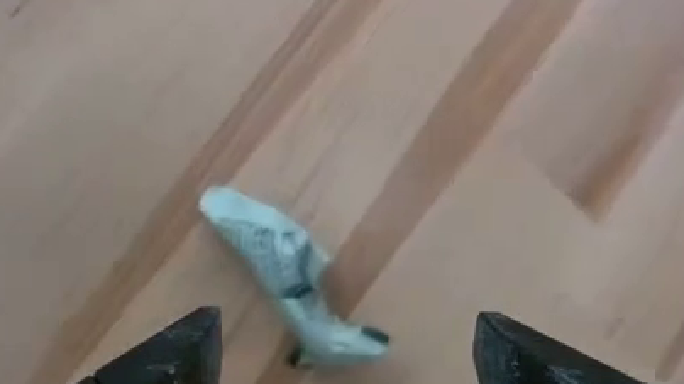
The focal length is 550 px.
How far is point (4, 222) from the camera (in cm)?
12.7
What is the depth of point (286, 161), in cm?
14.2
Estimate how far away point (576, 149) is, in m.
0.162
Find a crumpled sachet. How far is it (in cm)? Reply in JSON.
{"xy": [281, 274], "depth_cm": 13.1}
